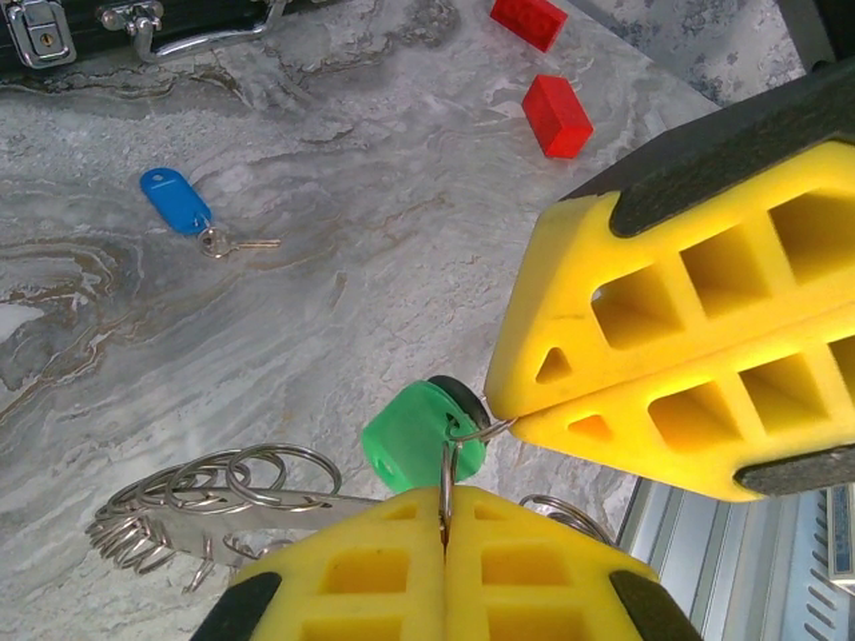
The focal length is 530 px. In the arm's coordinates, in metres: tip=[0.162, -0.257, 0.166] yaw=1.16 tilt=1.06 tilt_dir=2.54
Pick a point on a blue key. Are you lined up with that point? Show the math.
Blue key: at (177, 200)
Going straight down, the gripper lands at: (327, 599)
Error right in the image ≈ -0.102 m
Error up in the image ≈ 0.185 m
Image right, in the arm's axes = (cos(yaw), sin(yaw)) = (cos(1.16), sin(1.16)) = (0.399, 0.917)
Image up, in the arm's axes = (-sin(yaw), cos(yaw)) = (-0.917, 0.399)
Move = error right × image right + error up × image up = -0.102 × (0.399, 0.917) + 0.185 × (-0.917, 0.399) = (-0.210, -0.020) m
Goal = tip + move = (0.162, -0.257) + (-0.210, -0.020) = (-0.048, -0.277) m
Length of the move = √((-0.210)² + (-0.020)²) = 0.211 m
Lined up (within 0.02 m)? 0.211 ≥ 0.02, so no
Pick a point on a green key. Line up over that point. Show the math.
Green key: at (417, 454)
Going straight down, the gripper lands at: (327, 599)
Error right in the image ≈ -0.001 m
Error up in the image ≈ 0.016 m
Image right, in the arm's axes = (cos(yaw), sin(yaw)) = (cos(1.16), sin(1.16)) = (0.399, 0.917)
Image up, in the arm's axes = (-sin(yaw), cos(yaw)) = (-0.917, 0.399)
Move = error right × image right + error up × image up = -0.001 × (0.399, 0.917) + 0.016 × (-0.917, 0.399) = (-0.015, 0.005) m
Goal = tip + move = (0.162, -0.257) + (-0.015, 0.005) = (0.147, -0.252) m
Length of the move = √((-0.015)² + 0.005²) = 0.016 m
Lined up before the move (within 0.02 m)? 0.016 < 0.02, so yes
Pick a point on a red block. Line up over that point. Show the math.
Red block: at (553, 110)
Going straight down, the gripper lands at: (327, 599)
Error right in the image ≈ 0.129 m
Error up in the image ≈ 0.329 m
Image right, in the arm's axes = (cos(yaw), sin(yaw)) = (cos(1.16), sin(1.16)) = (0.399, 0.917)
Image up, in the arm's axes = (-sin(yaw), cos(yaw)) = (-0.917, 0.399)
Move = error right × image right + error up × image up = 0.129 × (0.399, 0.917) + 0.329 × (-0.917, 0.399) = (-0.250, 0.250) m
Goal = tip + move = (0.162, -0.257) + (-0.250, 0.250) = (-0.088, -0.007) m
Length of the move = √((-0.250)² + 0.250²) = 0.354 m
Lined up before the move (within 0.02 m)? 0.354 ≥ 0.02, so no
